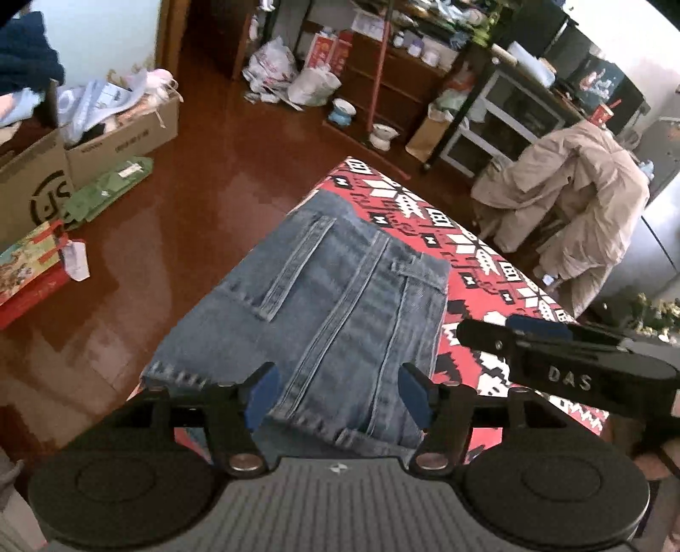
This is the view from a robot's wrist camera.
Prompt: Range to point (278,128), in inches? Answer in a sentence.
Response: It's 51.5 inches away.

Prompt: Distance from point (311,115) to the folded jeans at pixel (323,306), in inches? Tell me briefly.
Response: About 61.4 inches.

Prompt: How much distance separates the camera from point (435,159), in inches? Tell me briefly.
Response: Depth: 54.5 inches.

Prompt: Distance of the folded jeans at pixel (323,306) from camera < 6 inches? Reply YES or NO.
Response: NO

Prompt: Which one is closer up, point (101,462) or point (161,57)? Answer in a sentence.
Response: The closer one is point (101,462).

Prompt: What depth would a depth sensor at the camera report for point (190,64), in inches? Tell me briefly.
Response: Around 57.4 inches.

